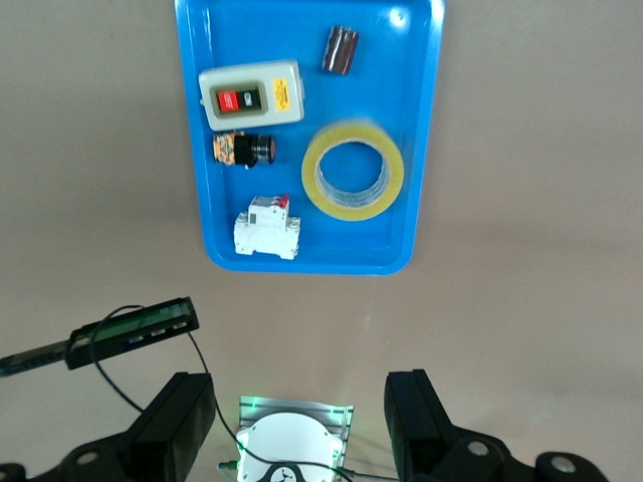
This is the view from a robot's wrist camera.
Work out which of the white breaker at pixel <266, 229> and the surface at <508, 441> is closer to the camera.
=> white breaker at pixel <266, 229>
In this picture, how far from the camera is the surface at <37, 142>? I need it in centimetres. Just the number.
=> 46.6
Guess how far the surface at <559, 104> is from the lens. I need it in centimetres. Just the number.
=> 43.6
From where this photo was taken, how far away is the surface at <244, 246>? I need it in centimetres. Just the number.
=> 48.4
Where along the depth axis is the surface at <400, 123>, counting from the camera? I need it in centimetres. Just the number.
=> 45.0
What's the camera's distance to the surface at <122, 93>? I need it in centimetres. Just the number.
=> 44.0
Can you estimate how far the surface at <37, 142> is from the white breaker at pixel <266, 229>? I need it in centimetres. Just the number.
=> 29.6
